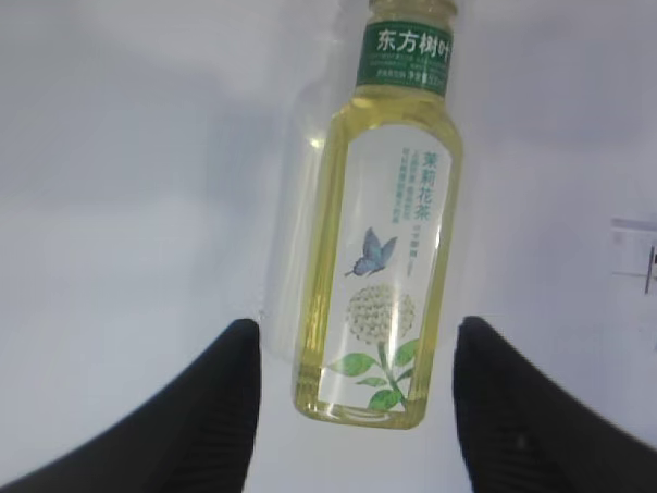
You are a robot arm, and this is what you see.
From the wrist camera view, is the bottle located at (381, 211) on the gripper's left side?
no

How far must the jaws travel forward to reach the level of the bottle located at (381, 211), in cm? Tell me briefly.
Estimated 10 cm.

